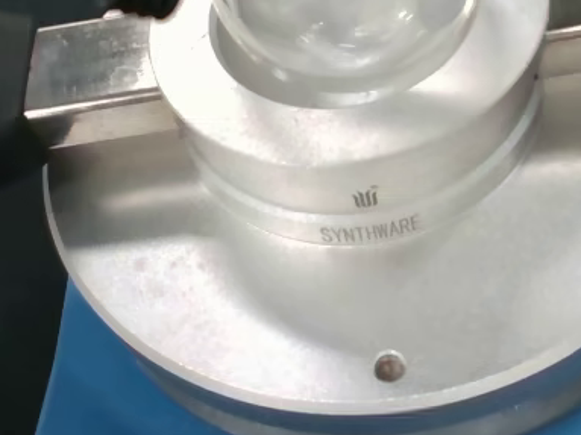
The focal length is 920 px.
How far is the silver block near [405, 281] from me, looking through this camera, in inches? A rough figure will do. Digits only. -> 7
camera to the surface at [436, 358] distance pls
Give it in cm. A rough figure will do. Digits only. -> 17
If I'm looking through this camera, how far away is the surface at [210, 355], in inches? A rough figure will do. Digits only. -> 7
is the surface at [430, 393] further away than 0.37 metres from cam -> no
